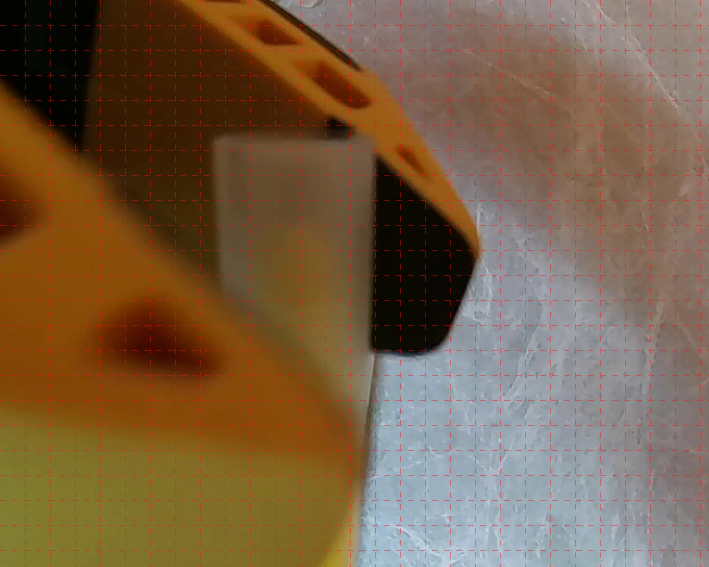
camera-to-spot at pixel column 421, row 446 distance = 226 millimeters
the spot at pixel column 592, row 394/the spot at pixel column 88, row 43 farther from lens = The spot at pixel column 592, row 394
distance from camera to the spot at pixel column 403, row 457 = 226 millimeters
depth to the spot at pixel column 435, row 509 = 214 millimeters
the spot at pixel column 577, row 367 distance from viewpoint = 219 millimeters
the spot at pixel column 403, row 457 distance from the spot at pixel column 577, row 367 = 79 millimeters
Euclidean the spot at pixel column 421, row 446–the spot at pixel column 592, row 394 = 72 millimeters
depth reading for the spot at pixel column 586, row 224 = 240 millimeters
